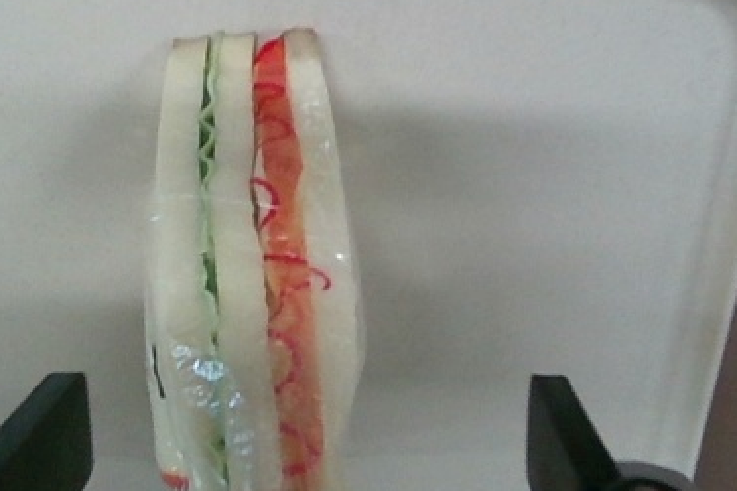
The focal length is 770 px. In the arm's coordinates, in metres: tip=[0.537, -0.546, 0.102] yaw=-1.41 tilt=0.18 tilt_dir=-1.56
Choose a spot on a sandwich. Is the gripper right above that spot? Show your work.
Sandwich: at (251, 273)
Spot straight below the gripper: (304, 341)
Offset right in the image ≈ -0.011 m
Offset up in the image ≈ 0.017 m
Image right, in the arm's axes = (cos(yaw), sin(yaw)) = (cos(-1.41), sin(-1.41)) = (0.160, -0.987)
Image up, in the arm's axes = (-sin(yaw), cos(yaw)) = (0.987, 0.160)
Move = offset right * image right + offset up * image up = -0.011 * (0.160, -0.987) + 0.017 * (0.987, 0.160) = (0.015, 0.014) m
Target = tip + move = (0.537, -0.546) + (0.015, 0.014) = (0.552, -0.532) m
Distance to move = sqrt(0.015^2 + 0.014^2) = 0.021 m
Lined up (within 0.02 m)? 0.021 >= 0.02, so no
